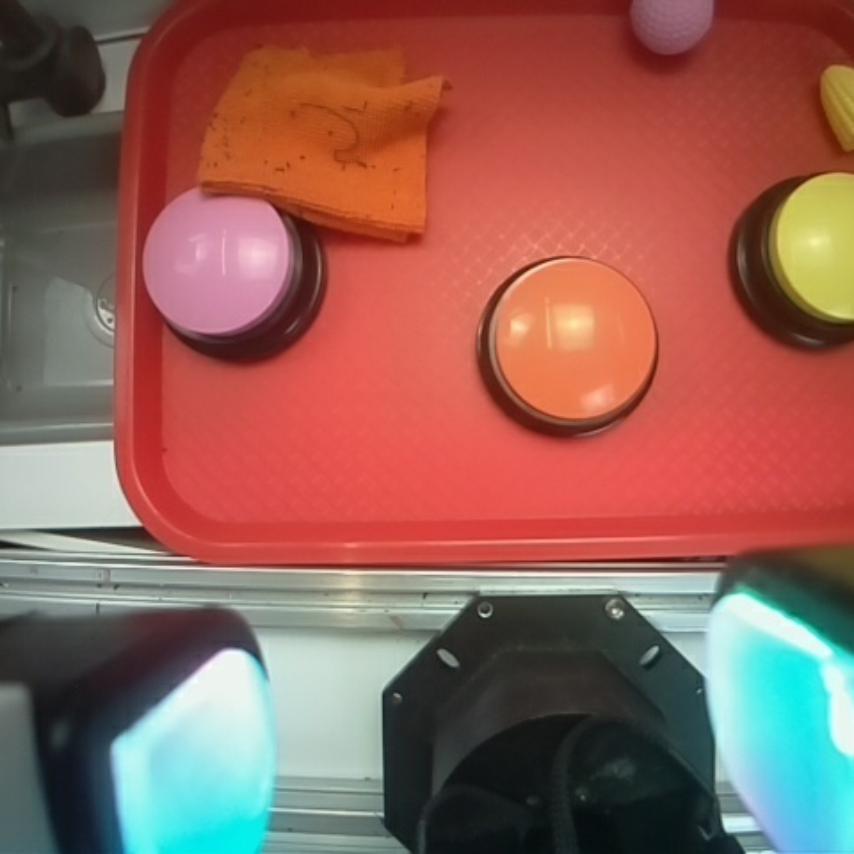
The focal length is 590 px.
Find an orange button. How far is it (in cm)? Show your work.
Location: (568, 344)
Endpoints: (568, 258), (568, 435)
Span in the image = 435 − 258 = 177 px
Real span ≈ 8.2 cm
Distance = focal length × real span / span in the image = 590 × 8.2 / 177 = 27.3 cm
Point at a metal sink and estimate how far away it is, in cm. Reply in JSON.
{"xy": [25, 303], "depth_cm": 34.1}
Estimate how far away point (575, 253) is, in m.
0.295
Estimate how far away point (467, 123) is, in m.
0.296
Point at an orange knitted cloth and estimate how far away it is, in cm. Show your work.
Location: (326, 136)
Endpoints: (210, 120), (425, 150)
Span in the image = √((425 − 210)² + (150 − 120)²) = 217 px
Real span ≈ 10.2 cm
Distance = focal length × real span / span in the image = 590 × 10.2 / 217 = 27.7 cm
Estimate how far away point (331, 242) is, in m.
0.295
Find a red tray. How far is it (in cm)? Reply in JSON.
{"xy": [490, 499], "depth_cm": 29.3}
